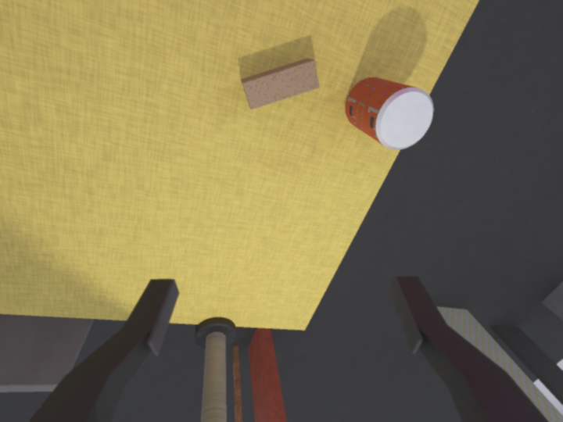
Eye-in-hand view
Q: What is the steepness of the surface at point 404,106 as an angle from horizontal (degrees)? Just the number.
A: 0
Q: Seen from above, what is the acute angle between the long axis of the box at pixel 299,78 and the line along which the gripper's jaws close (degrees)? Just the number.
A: 14
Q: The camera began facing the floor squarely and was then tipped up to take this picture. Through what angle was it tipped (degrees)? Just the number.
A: 33
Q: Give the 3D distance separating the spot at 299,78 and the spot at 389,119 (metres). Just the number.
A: 0.125
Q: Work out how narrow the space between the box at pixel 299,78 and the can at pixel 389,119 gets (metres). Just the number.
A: 0.056
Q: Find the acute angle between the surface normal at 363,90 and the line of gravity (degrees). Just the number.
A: 90
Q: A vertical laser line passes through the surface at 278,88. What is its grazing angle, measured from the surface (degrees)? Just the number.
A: 90
